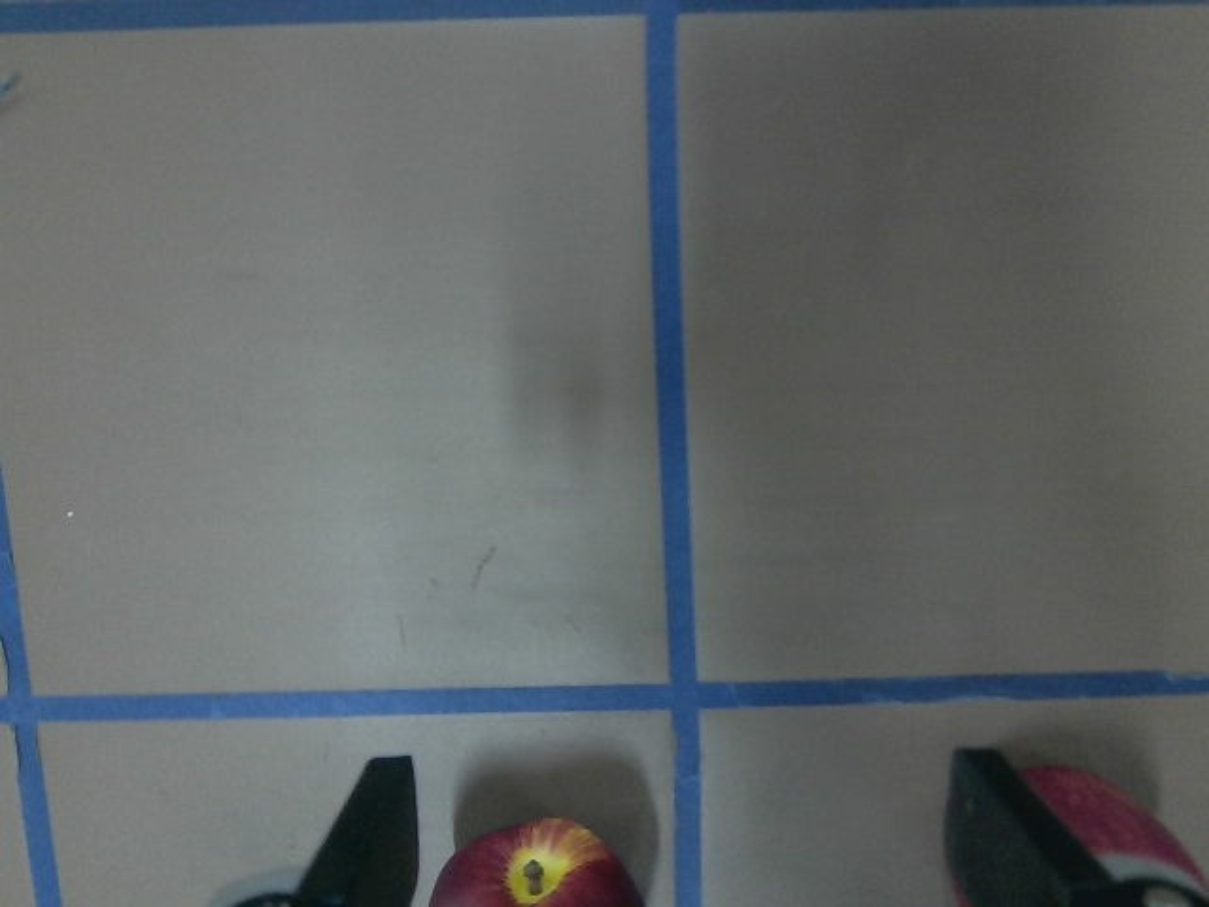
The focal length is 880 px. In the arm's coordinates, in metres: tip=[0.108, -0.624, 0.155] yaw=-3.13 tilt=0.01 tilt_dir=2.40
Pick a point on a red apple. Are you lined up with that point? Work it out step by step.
Red apple: pixel (543, 860)
Going straight down, the gripper lands at: (644, 568)
Offset right in the image ≈ -0.036 m
Offset up in the image ≈ -0.090 m
Image right, in the arm's axes = (cos(yaw), sin(yaw)) = (cos(-3.13), sin(-3.13)) = (-1.000, -0.012)
Image up, in the arm's axes = (-sin(yaw), cos(yaw)) = (0.012, -1.000)
Move = offset right × image right + offset up × image up = -0.036 × (-1.000, -0.012) + (-0.090) × (0.012, -1.000) = (0.035, 0.090) m
Target = tip + move = (0.108, -0.624) + (0.035, 0.090) = (0.143, -0.534) m
Distance to move = √(0.035² + 0.090²) = 0.097 m
Lined up (within 0.02 m)? 0.097 ≥ 0.02, so no
